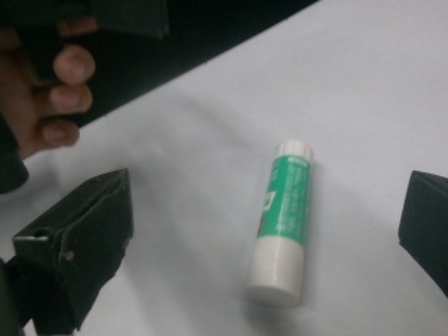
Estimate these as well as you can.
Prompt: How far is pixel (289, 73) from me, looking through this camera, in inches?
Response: 11.7 in.

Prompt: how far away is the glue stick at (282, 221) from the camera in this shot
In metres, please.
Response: 0.155 m.

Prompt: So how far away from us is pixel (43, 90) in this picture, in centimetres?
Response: 18.3 cm.

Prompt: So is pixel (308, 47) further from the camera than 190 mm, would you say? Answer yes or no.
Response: Yes.

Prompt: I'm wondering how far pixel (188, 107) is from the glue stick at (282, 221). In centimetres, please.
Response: 17.8 cm.

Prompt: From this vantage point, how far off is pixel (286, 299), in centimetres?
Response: 14.1 cm.

